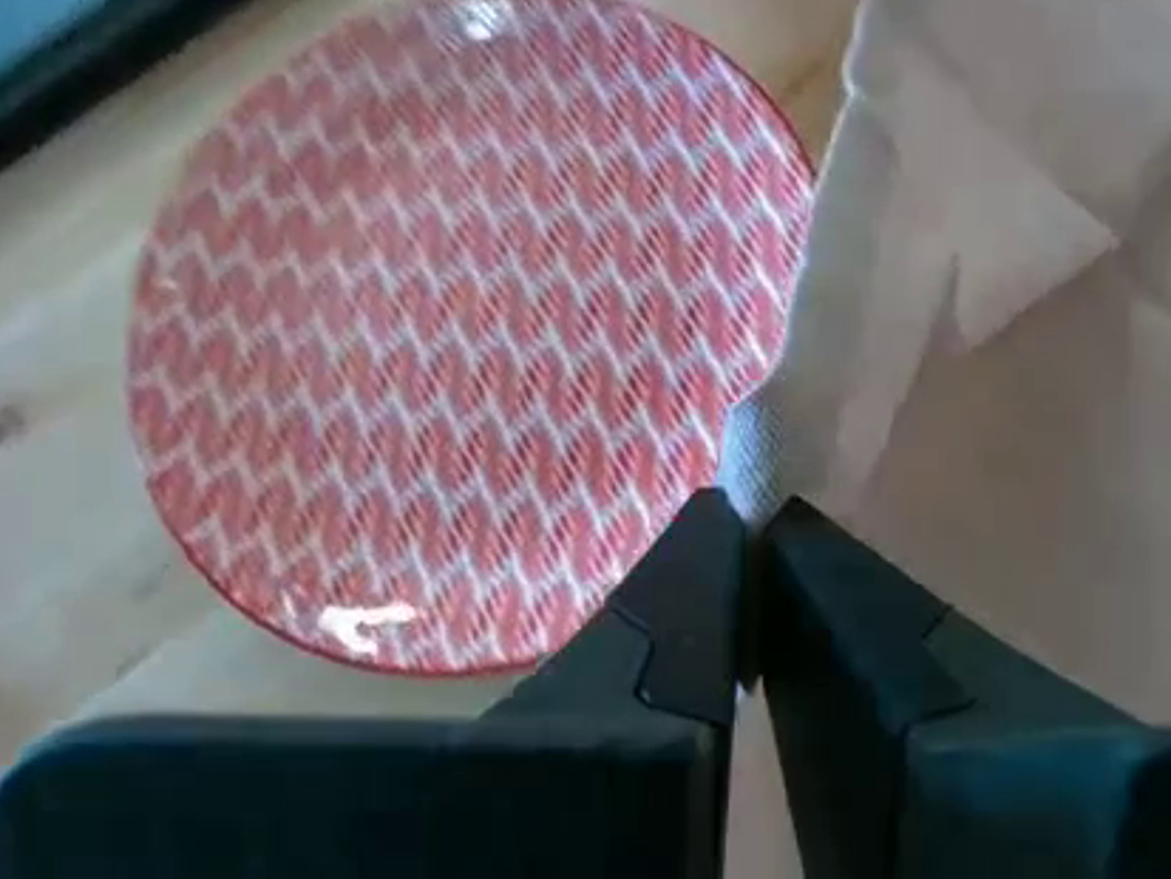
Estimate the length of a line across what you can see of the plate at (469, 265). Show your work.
True size ≈ 21.5 cm
Edge pixels: (283, 637), (616, 1)
Size in the image = √((616 − 283)² + (637 − 1)²) = 718 px
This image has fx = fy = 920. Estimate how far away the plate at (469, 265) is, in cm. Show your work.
Distance = focal length × true size ÷ size in the image = 920 × 21.5 ÷ 718 = 27.5 cm
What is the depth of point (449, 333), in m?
0.29
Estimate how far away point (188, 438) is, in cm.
27.8
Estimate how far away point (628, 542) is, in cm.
25.3
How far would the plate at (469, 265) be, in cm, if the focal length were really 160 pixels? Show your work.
Distance = focal length × true size ÷ size in the image = 160 × 21.5 ÷ 718 = 4.8 cm
